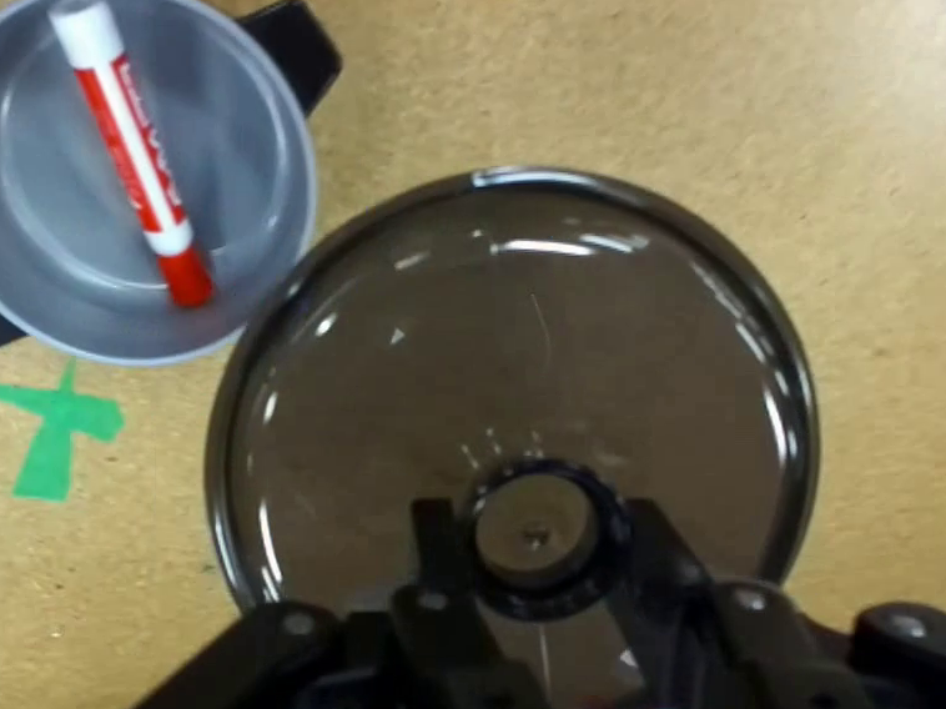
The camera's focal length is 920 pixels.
est. length of the lid = 12cm
the lid aperture needed = 8cm
camera range to the lid = 19cm
